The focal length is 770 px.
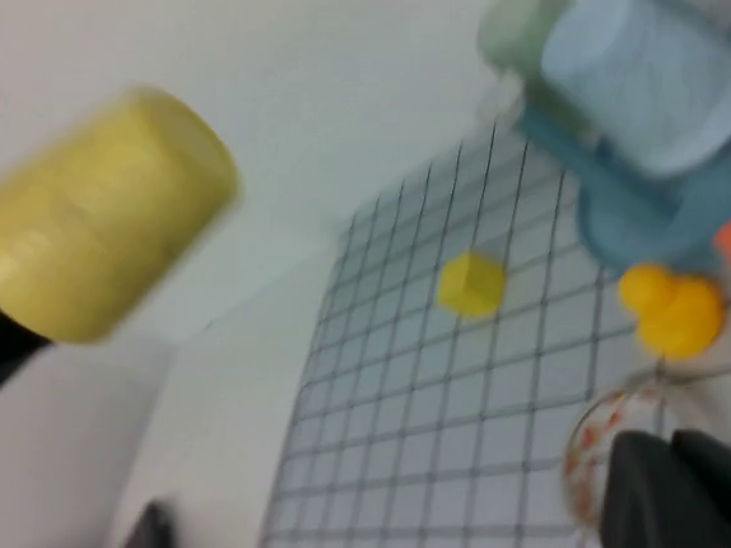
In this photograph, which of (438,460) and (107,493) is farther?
(107,493)

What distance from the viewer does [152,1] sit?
66.4 cm

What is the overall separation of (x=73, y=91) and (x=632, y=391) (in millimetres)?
625

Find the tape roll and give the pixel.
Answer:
(601,450)

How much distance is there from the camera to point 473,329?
1.834 feet

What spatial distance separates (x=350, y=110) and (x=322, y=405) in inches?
10.93

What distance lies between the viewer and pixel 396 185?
0.79 m

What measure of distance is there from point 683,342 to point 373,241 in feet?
1.36

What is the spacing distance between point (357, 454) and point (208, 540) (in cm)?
24.6

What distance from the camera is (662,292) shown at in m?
0.39

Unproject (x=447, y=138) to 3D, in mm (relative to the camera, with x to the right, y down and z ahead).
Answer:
(78, -129, 733)

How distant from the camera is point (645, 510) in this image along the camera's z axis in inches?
3.64

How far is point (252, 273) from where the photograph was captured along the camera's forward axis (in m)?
1.01

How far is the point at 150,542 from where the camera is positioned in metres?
0.86

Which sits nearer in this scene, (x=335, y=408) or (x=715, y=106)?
(x=715, y=106)

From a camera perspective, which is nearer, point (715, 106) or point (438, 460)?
point (715, 106)

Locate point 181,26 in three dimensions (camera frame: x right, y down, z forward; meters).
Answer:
(-0.162, -0.219, 0.680)

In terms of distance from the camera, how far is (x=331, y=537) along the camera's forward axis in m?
0.59
